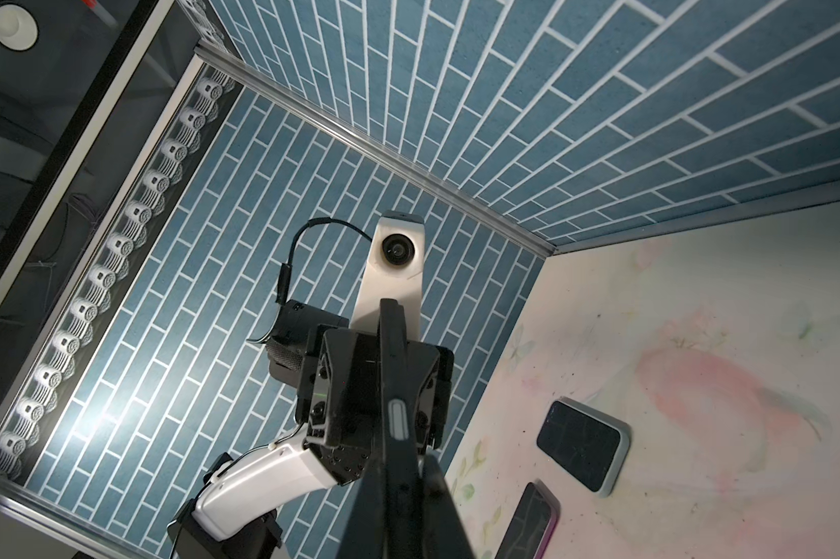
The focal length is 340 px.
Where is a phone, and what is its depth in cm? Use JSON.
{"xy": [585, 439], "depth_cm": 43.1}
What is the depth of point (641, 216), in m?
0.546
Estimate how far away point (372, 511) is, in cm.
7.2
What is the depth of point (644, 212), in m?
0.534
